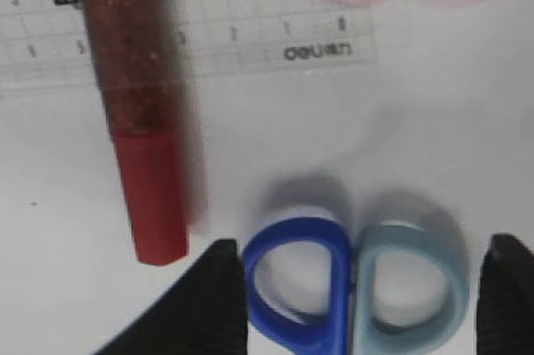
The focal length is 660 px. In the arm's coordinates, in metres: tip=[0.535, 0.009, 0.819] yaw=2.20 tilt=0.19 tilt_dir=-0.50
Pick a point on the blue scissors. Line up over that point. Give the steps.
Blue scissors: pixel (350, 296)
Spot straight below the gripper: (376, 175)
Gap right in the image ~ -0.005 m
Gap up in the image ~ -0.030 m
Image right, in the arm's axes = (cos(yaw), sin(yaw)) = (cos(2.20), sin(2.20)) = (-0.589, 0.808)
Image up, in the arm's axes = (-sin(yaw), cos(yaw)) = (-0.808, -0.589)
Move = gap right * image right + gap up * image up = -0.005 * (-0.589, 0.808) + (-0.030) * (-0.808, -0.589) = (0.027, 0.014) m
Target = tip + move = (0.535, 0.009) + (0.027, 0.014) = (0.562, 0.023) m
Distance to move = sqrt(0.027**2 + 0.014**2) = 0.030 m
Lined up to begin with (within 0.02 m)? 0.030 >= 0.02, so no
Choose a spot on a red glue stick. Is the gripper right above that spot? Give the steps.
Red glue stick: pixel (126, 50)
Spot straight below the gripper: (376, 175)
Gap right in the image ~ -0.046 m
Gap up in the image ~ 0.031 m
Image right, in the arm's axes = (cos(yaw), sin(yaw)) = (cos(2.20), sin(2.20)) = (-0.589, 0.808)
Image up, in the arm's axes = (-sin(yaw), cos(yaw)) = (-0.808, -0.589)
Move = gap right * image right + gap up * image up = -0.046 * (-0.589, 0.808) + 0.031 * (-0.808, -0.589) = (0.002, -0.055) m
Target = tip + move = (0.535, 0.009) + (0.002, -0.055) = (0.537, -0.046) m
Distance to move = sqrt(0.002**2 + (-0.055)**2) = 0.055 m
Lined up (within 0.02 m)? 0.055 >= 0.02, so no
